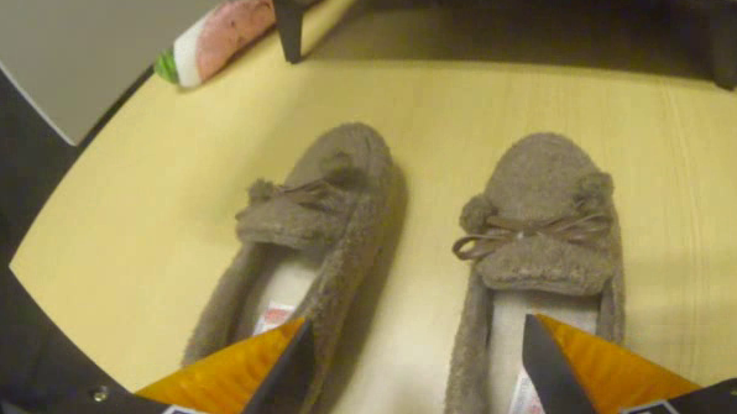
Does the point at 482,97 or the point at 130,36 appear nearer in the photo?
the point at 130,36

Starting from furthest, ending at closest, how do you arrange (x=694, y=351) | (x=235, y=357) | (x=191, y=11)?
(x=191, y=11) > (x=694, y=351) > (x=235, y=357)

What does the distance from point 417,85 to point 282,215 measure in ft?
0.72

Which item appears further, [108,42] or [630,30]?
[630,30]

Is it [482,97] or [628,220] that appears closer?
[628,220]

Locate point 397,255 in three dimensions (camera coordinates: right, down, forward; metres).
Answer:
(0.019, 0.038, 0.270)

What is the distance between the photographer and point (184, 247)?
328 millimetres

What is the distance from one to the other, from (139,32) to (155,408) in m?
0.29

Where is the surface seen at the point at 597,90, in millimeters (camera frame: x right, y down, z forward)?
(202, -114, 294)

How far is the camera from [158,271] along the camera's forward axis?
0.32m

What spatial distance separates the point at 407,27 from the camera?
0.42 meters

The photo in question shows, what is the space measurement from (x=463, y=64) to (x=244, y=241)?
282mm

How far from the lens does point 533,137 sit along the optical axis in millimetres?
235

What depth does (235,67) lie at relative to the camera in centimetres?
47.8

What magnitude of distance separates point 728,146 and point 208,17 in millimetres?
585

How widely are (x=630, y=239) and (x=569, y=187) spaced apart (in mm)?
76

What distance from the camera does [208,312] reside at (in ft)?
0.73

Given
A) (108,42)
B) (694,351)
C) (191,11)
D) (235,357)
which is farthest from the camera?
(191,11)

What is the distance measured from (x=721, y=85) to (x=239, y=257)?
17.49 inches

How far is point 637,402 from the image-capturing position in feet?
0.24

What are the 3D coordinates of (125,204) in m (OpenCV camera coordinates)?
(-0.274, 0.005, 0.388)

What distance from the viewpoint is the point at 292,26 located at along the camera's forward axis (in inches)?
15.88

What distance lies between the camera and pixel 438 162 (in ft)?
0.99
